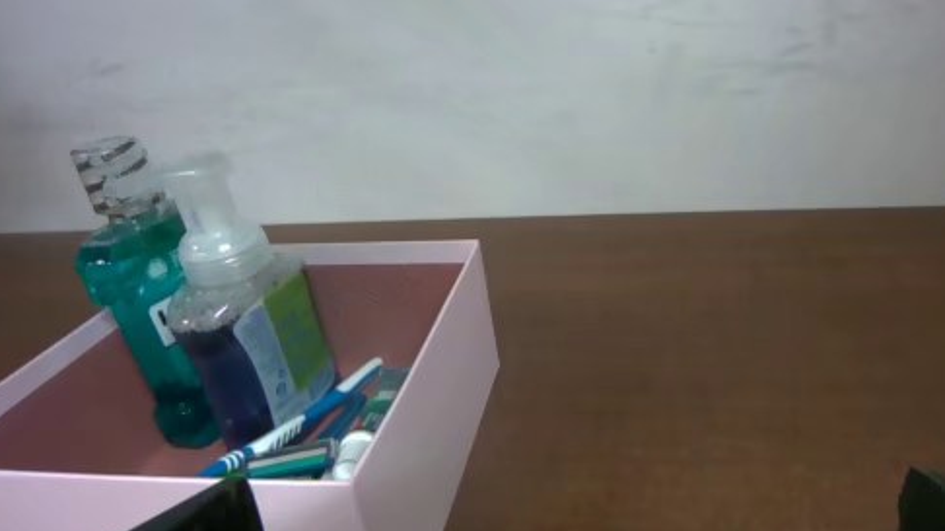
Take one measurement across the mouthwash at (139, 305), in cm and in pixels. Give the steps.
Actual size ~ 16.3 cm
Endpoints: (112, 139), (160, 431)
Size in the image = sqrt((160 - 112)**2 + (431 - 139)**2) = 296 px
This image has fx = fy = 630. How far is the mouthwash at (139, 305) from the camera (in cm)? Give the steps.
Distance from the camera = focal length * actual size / size in the image = 630 * 16.3 / 296 = 34.7 cm
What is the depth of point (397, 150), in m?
0.631
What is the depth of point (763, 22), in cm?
53.0
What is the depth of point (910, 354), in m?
0.394
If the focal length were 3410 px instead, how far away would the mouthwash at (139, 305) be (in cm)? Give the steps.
Distance from the camera = focal length * actual size / size in the image = 3410 * 16.3 / 296 = 187.8 cm
